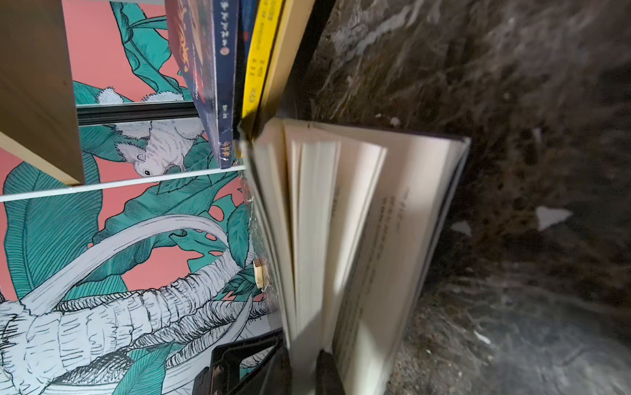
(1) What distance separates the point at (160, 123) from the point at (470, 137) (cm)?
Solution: 80.9
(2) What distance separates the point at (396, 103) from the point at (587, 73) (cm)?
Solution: 6.6
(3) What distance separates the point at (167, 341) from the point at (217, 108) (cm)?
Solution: 63.2
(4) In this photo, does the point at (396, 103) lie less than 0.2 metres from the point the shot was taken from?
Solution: Yes.
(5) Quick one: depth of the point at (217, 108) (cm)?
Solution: 18.0
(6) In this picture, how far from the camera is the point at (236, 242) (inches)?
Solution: 27.7
